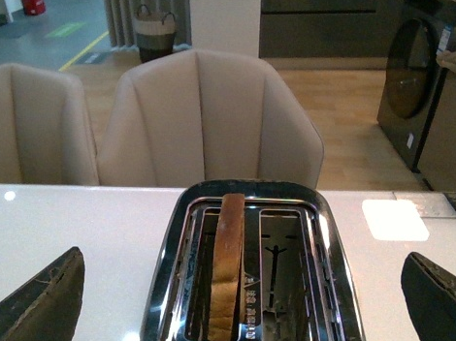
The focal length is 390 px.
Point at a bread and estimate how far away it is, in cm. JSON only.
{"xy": [231, 226], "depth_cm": 30.0}
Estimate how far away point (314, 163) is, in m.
0.87
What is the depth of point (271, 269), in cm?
41.6
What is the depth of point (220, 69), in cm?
89.1
